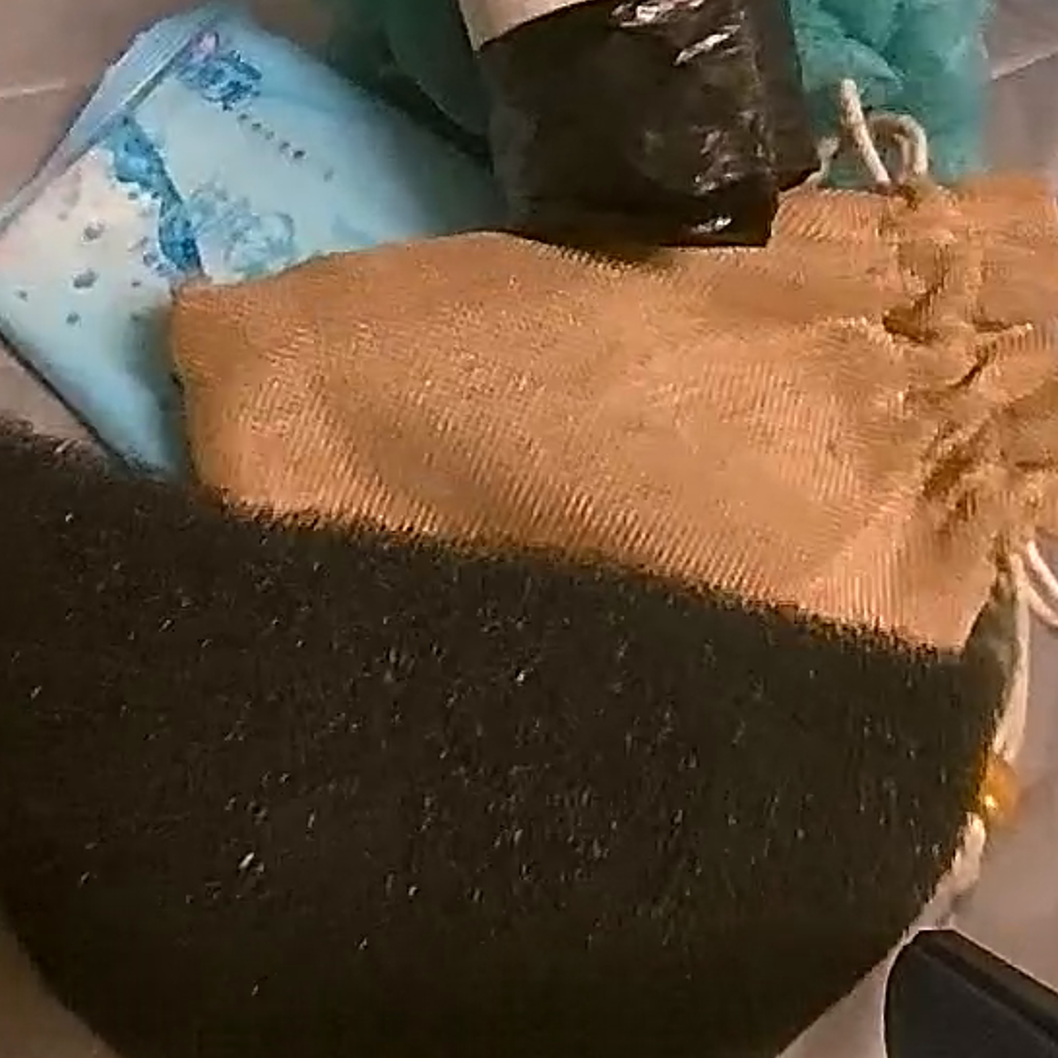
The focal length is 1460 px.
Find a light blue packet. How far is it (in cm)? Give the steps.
Position in the image: (217, 157)
Endpoints: (48, 382), (361, 88)
Apparent size = sqrt((361 - 48)^2 + (382 - 88)^2) = 429 px
True size ≈ 6.9 cm
Depth = focal length * true size / apparent size = 1460 * 6.9 / 429 = 23.5 cm
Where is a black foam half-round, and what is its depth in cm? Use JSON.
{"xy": [421, 857], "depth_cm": 13.7}
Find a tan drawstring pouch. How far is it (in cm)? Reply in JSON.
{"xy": [841, 421], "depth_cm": 19.0}
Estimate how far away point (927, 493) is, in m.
0.196
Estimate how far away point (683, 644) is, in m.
0.146
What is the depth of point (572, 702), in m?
0.144
